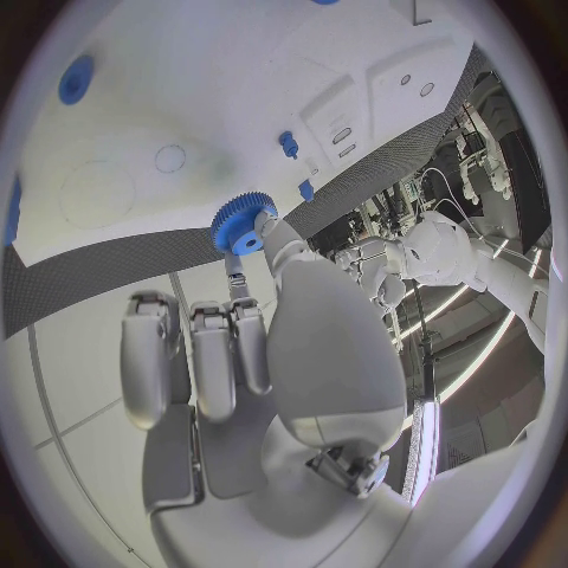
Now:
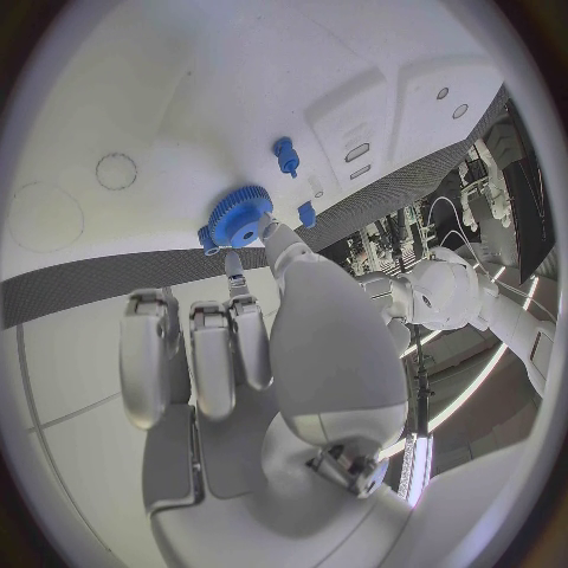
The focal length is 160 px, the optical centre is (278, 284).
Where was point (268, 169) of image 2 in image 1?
[275, 155]
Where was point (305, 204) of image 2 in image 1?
[305, 181]
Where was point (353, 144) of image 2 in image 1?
[337, 130]
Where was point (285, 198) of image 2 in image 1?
[289, 177]
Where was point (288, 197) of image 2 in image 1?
[291, 176]
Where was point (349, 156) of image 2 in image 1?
[336, 139]
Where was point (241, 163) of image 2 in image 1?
[257, 152]
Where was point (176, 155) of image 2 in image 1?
[215, 148]
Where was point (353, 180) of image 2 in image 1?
[342, 158]
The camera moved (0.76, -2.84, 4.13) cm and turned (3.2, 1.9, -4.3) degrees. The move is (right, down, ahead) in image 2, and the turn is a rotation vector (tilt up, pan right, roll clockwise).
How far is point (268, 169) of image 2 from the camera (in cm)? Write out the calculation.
Match in image 1: (275, 155)
Lens distortion: too large to triangulate
Depth ≈ 11.2 cm
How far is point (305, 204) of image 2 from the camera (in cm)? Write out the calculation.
Match in image 1: (305, 181)
Lens distortion: too large to triangulate
Depth ≈ 19.1 cm
